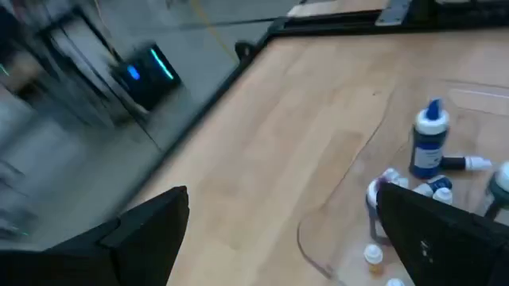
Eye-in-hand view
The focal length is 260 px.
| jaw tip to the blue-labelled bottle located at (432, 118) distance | 9.1 inches |
